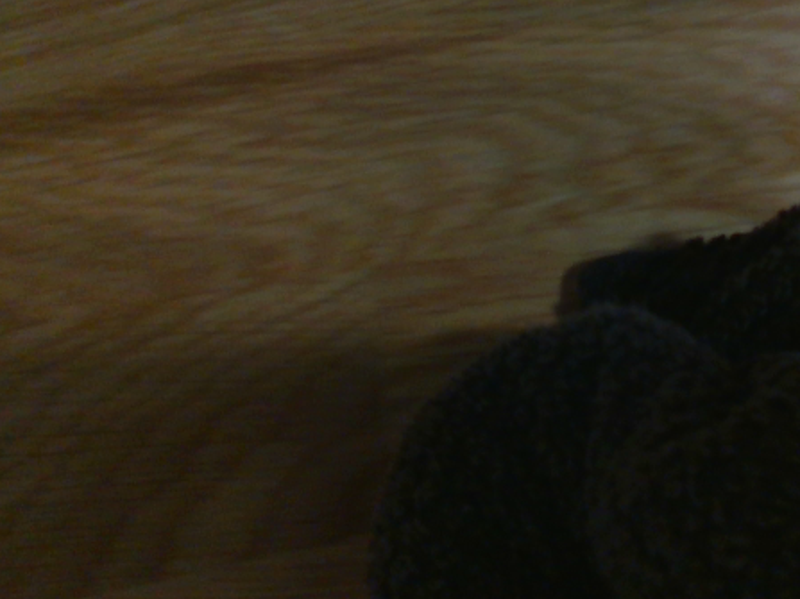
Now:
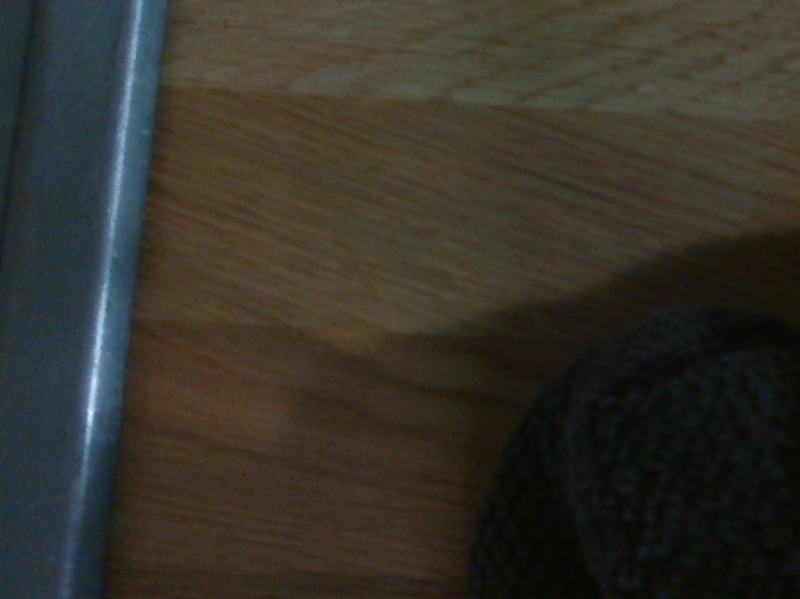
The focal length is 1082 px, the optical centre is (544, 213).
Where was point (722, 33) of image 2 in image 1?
out of view
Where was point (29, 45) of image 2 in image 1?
out of view
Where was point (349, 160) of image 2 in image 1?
out of view
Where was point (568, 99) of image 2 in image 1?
out of view
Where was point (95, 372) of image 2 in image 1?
out of view
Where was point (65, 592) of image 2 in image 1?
out of view
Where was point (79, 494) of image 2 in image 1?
out of view
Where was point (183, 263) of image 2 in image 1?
out of view
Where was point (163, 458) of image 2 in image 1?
out of view
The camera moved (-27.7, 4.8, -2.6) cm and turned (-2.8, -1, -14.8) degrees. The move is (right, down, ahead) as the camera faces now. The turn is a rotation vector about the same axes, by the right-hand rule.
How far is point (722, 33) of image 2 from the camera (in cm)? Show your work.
Match in image 1: out of view, so can't triangulate
Depth ≈ 24.5 cm
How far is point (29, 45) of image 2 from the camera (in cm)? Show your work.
Match in image 1: out of view, so can't triangulate
Depth ≈ 23.9 cm
